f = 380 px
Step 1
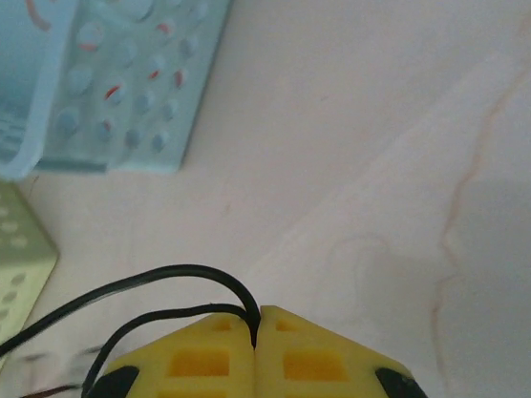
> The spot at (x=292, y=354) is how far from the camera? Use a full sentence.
The spot at (x=292, y=354) sits 2.8 inches from the camera.
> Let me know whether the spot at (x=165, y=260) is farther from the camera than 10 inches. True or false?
False.
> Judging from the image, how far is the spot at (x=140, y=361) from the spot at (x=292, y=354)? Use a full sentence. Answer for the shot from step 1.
The straight-line distance between the spot at (x=140, y=361) and the spot at (x=292, y=354) is 1.1 inches.
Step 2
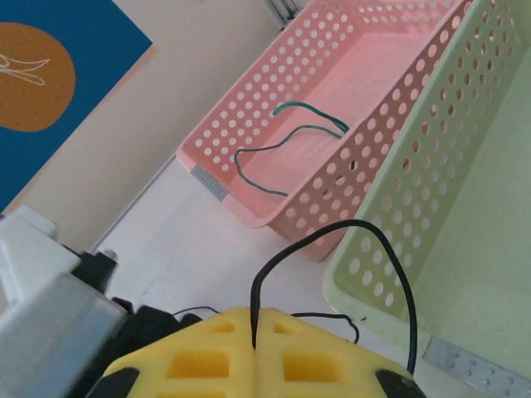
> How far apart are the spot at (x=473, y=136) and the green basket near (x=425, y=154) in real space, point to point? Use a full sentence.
The segment joining the spot at (x=473, y=136) and the green basket near (x=425, y=154) has a length of 2.5 inches.
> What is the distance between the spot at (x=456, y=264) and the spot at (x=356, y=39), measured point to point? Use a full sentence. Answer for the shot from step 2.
The vector from the spot at (x=456, y=264) to the spot at (x=356, y=39) has a length of 13.2 inches.
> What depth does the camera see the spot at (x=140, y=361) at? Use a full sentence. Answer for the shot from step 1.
Measured from the camera, the spot at (x=140, y=361) is 2.6 inches away.
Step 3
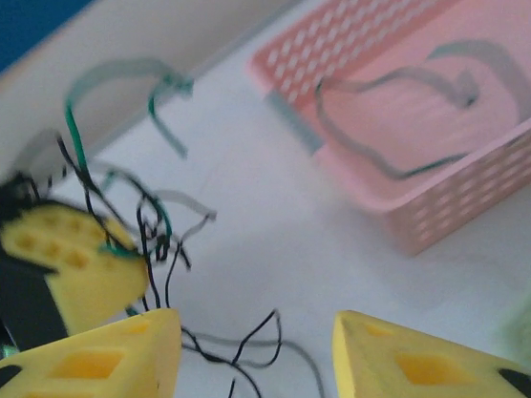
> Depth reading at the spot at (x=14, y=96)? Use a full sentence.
From the viewpoint of this photo, the spot at (x=14, y=96) is 20.3 inches away.
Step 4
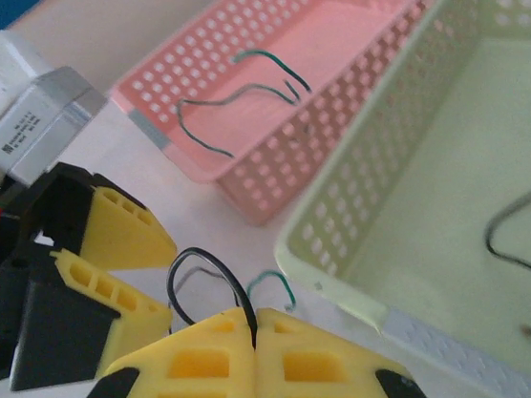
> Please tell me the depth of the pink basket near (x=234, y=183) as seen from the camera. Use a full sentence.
The distance from the camera to the pink basket near (x=234, y=183) is 10.1 inches.
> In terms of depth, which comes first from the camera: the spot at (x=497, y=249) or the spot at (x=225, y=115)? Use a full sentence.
Looking at the spot at (x=497, y=249) and the spot at (x=225, y=115), the camera sits closer to the spot at (x=497, y=249).
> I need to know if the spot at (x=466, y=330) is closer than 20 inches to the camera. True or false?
True.
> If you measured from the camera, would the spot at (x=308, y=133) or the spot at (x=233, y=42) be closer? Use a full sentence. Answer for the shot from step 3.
Looking at the spot at (x=308, y=133) and the spot at (x=233, y=42), the camera sits closer to the spot at (x=308, y=133).
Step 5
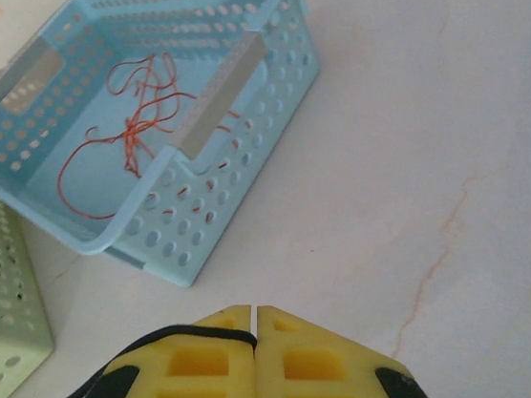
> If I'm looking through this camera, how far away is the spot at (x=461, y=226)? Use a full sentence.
Along the camera's viewing axis, the spot at (x=461, y=226) is 7.3 inches out.
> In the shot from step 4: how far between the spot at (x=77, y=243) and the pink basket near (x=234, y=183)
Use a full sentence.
The 3D distance between the spot at (x=77, y=243) and the pink basket near (x=234, y=183) comes to 4.1 inches.
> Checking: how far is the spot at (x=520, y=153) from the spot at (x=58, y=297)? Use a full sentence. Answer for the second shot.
As the crow flies, the spot at (x=520, y=153) to the spot at (x=58, y=297) is 11.6 inches.
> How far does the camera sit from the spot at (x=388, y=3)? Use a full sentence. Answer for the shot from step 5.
The spot at (x=388, y=3) appears at a camera distance of 11.5 inches.
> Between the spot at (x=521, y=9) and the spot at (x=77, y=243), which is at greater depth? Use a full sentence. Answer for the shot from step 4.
Between the spot at (x=521, y=9) and the spot at (x=77, y=243), the greater distance from the camera belongs to the spot at (x=521, y=9).
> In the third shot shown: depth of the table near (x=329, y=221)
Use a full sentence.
The camera sees the table near (x=329, y=221) at a depth of 11.8 inches.
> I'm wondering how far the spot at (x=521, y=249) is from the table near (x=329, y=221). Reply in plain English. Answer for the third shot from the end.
Straight-line distance, the table near (x=329, y=221) to the spot at (x=521, y=249): 4.9 inches.
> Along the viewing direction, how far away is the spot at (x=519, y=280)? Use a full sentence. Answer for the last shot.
The estimated depth of the spot at (x=519, y=280) from the camera is 6.5 inches.
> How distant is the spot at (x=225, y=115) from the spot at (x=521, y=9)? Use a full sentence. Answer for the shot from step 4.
As the crow flies, the spot at (x=521, y=9) to the spot at (x=225, y=115) is 10.7 inches.
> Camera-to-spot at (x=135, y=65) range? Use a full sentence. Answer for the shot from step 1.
The distance from the camera to the spot at (x=135, y=65) comes out to 5.5 inches.
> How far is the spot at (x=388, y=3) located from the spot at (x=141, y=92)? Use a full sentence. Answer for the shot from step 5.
As the crow flies, the spot at (x=388, y=3) to the spot at (x=141, y=92) is 9.4 inches.
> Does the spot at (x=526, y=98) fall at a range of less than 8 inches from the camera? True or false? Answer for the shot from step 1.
True.
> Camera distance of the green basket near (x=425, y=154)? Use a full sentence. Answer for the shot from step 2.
The green basket near (x=425, y=154) sits 9.8 inches from the camera.
